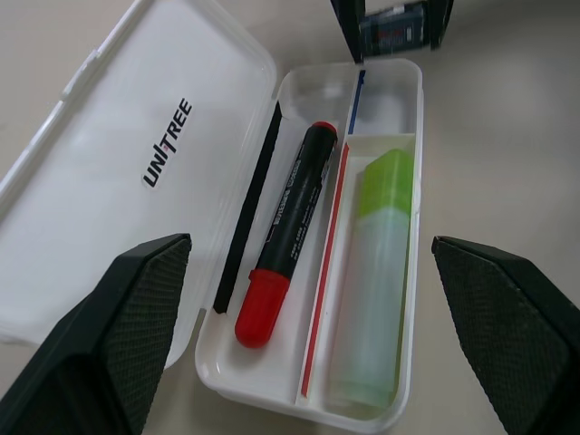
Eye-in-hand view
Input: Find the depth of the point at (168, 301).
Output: Roughly 8.2 centimetres
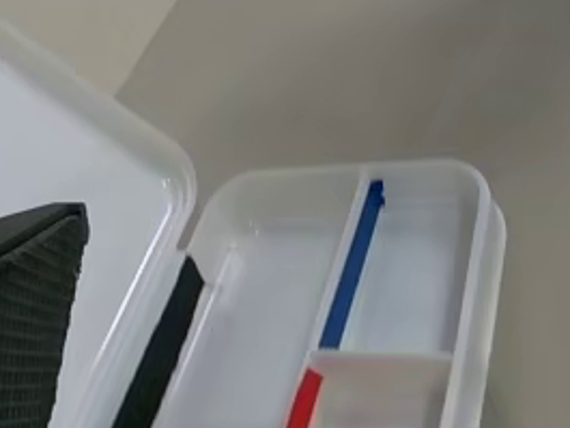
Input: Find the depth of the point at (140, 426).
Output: Roughly 22.0 centimetres
